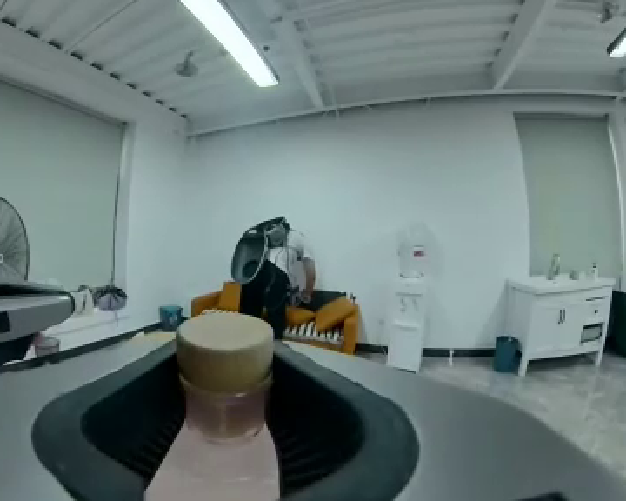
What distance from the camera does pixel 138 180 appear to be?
251.3 cm

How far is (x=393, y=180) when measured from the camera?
9.501ft

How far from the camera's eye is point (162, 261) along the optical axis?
3031 mm

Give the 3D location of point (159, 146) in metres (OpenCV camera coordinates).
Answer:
(-1.895, -1.317, 2.781)

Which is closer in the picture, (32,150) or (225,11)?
(225,11)

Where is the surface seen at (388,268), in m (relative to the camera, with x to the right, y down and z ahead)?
(0.808, 0.198, 2.949)

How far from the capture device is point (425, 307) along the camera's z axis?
2524 millimetres

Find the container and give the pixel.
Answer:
[207, 472]

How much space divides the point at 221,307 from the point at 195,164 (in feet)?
6.721

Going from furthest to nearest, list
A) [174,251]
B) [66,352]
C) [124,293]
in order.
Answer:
[174,251]
[124,293]
[66,352]

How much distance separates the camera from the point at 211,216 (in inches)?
130.81

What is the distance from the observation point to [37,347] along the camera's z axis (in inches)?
55.64

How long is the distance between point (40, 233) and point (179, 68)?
6.676ft

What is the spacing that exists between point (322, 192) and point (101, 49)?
9.015 ft

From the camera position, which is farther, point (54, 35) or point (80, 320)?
point (80, 320)

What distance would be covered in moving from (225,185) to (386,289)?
91.96 inches

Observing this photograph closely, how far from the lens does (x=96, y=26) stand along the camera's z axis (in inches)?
45.92

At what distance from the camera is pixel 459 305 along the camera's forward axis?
110.26 inches
